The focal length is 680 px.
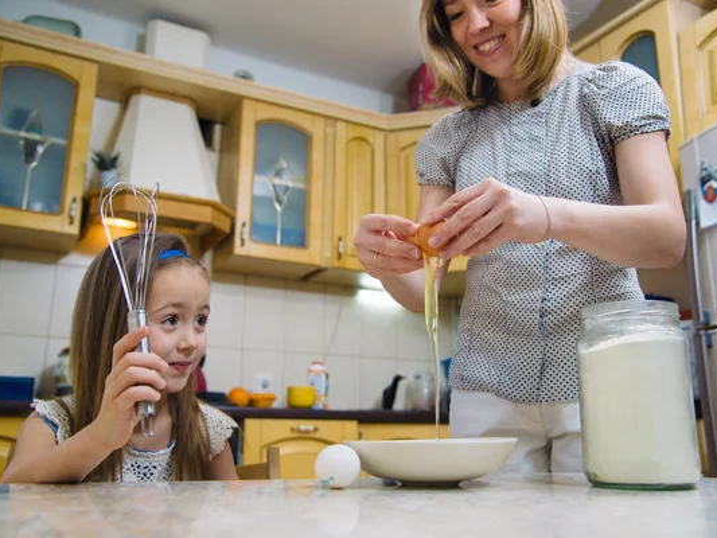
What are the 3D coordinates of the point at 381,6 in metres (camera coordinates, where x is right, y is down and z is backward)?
(0.10, -1.15, -2.99)

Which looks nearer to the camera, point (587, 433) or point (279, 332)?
point (587, 433)

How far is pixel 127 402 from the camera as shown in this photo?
2.22 feet

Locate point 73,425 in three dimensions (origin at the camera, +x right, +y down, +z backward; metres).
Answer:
(-0.42, 0.23, -1.02)

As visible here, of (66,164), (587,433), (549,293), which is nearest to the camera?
(587,433)

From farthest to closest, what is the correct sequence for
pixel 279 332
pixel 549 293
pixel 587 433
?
pixel 279 332 > pixel 549 293 > pixel 587 433

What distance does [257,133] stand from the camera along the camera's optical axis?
2.95 meters

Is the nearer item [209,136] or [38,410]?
[38,410]

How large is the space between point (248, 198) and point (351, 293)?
70cm

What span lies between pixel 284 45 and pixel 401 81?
0.66 meters

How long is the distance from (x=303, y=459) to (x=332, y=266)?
2.72 ft

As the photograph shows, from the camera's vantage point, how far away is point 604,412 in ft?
2.00

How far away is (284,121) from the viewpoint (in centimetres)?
301

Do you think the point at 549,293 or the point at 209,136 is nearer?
the point at 549,293

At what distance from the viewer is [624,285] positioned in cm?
89

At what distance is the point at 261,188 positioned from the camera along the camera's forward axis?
9.52 ft

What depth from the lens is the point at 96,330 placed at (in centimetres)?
107

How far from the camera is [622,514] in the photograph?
42 cm

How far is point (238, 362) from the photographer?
2899mm

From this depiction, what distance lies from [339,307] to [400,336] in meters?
0.34

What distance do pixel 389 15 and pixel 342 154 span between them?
65 cm

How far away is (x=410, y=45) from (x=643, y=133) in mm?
2561

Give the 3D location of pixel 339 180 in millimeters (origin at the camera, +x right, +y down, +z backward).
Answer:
(-83, -392, -3042)
